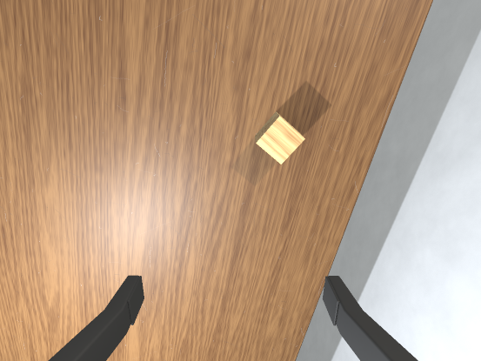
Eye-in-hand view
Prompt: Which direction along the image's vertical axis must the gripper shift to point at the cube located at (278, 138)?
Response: up

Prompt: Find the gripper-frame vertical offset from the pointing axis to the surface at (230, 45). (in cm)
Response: 11.8 centimeters up

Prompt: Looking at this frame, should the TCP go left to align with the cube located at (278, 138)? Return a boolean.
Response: false

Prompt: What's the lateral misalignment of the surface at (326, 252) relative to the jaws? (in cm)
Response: 11.2 centimeters right

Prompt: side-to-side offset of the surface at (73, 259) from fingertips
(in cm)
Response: 20.0 centimeters left

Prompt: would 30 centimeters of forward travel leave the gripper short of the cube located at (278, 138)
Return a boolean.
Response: false

